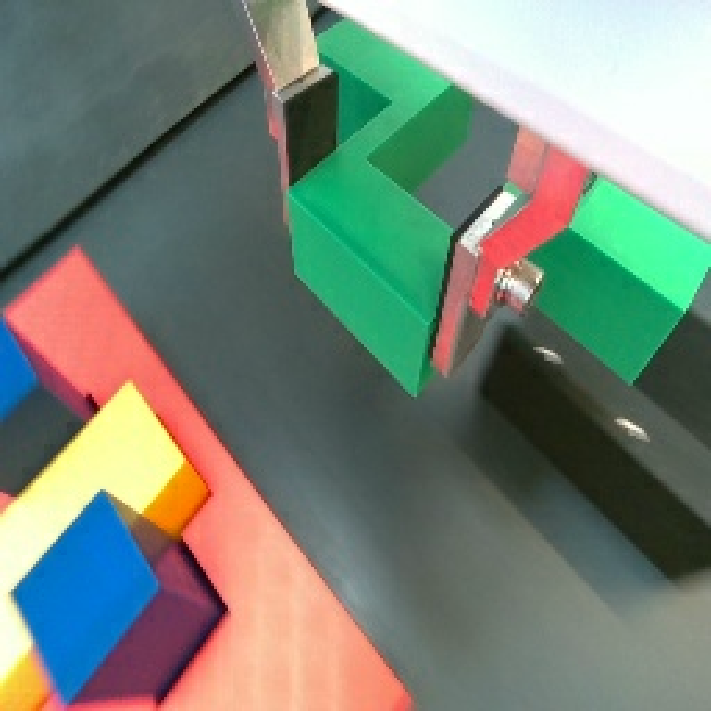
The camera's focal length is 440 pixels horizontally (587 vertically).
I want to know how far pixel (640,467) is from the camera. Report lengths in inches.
Looks like 7.3 in.
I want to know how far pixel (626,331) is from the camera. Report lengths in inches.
Looks like 6.0 in.
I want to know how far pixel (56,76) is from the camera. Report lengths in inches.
Looks like 11.6 in.
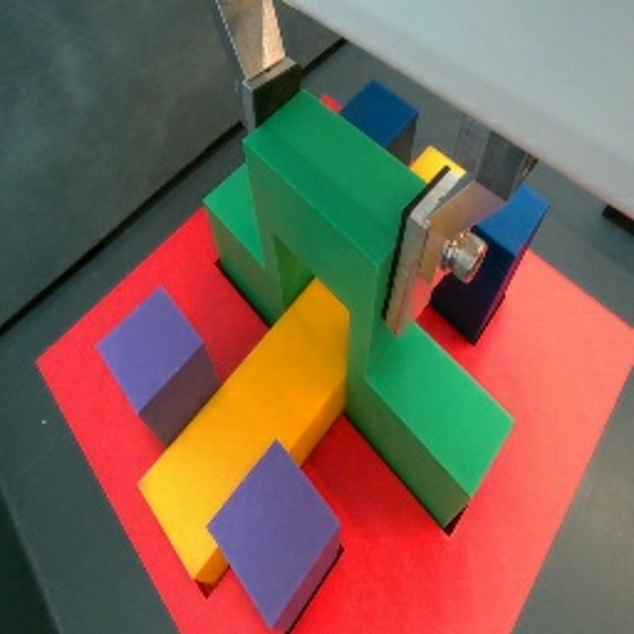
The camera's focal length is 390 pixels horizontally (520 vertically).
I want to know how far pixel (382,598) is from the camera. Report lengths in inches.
Looks like 6.2 in.
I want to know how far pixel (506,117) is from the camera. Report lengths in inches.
Looks like 2.5 in.
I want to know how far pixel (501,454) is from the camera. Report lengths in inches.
Looks like 7.1 in.
